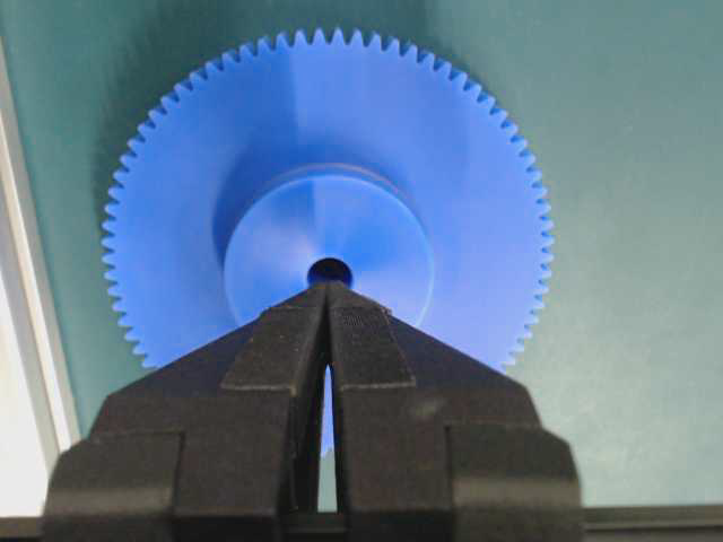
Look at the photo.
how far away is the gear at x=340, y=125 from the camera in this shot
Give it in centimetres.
19.7 cm
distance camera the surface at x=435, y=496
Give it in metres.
0.079 m
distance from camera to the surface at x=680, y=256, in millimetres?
227 mm
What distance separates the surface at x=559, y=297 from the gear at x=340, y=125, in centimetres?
9.2 cm
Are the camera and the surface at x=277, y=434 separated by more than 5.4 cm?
yep
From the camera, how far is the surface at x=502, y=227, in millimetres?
208 mm
